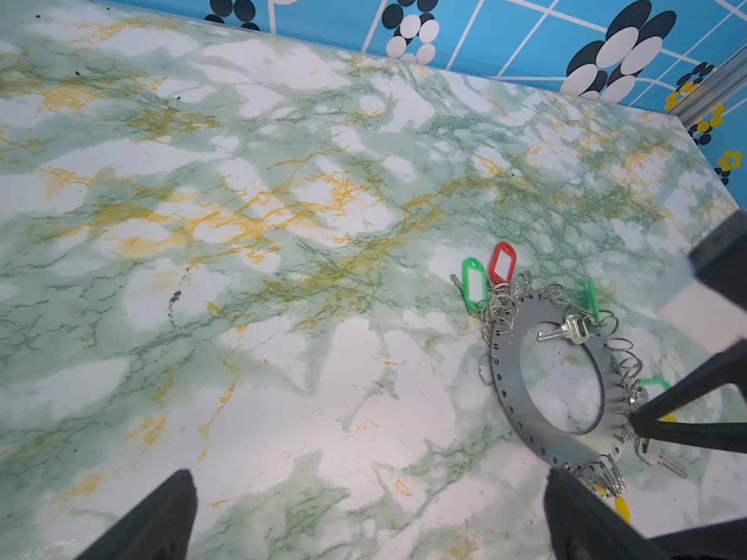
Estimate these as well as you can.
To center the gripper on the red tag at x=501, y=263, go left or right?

right

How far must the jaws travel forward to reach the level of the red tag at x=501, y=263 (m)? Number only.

0.233

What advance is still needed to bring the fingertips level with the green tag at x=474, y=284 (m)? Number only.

0.209

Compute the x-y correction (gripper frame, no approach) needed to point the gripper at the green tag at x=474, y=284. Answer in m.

0.094 to the right, 0.050 down

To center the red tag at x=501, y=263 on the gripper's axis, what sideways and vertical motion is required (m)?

0.124 to the right, 0.043 down

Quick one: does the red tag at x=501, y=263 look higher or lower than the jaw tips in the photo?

higher

